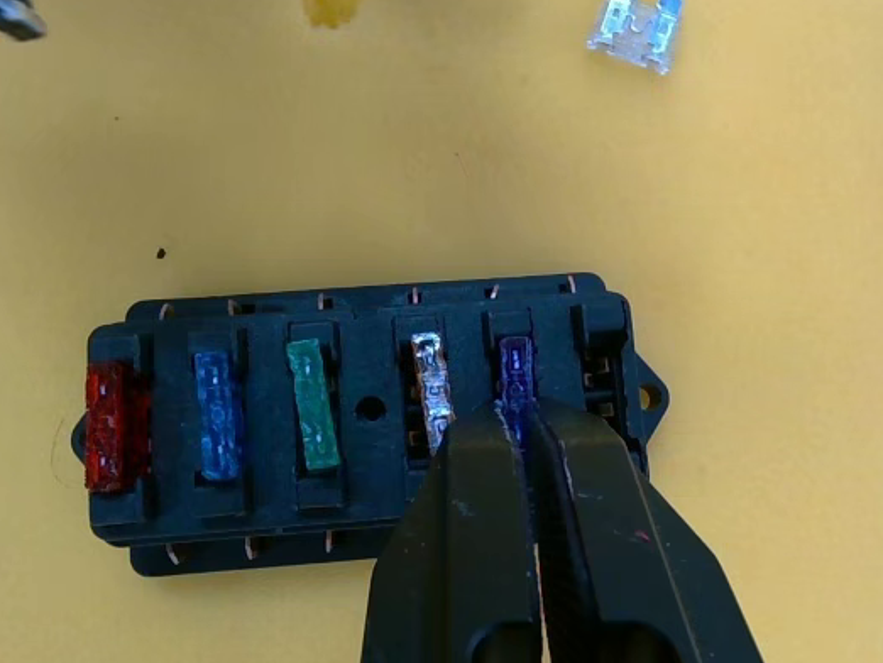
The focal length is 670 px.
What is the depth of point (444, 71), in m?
0.143
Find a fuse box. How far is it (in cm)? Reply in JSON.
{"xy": [261, 430], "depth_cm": 10.8}
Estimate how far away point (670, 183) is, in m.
0.142
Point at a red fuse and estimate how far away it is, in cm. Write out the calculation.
Location: (117, 399)
Edge pixels: (117, 362), (117, 491)
Apparent size = 491 - 362 = 129 px
Physical size: about 2.0 cm
Depth = focal length * physical size / apparent size = 670 * 2.0 / 129 = 10.4 cm
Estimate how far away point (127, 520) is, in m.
0.102
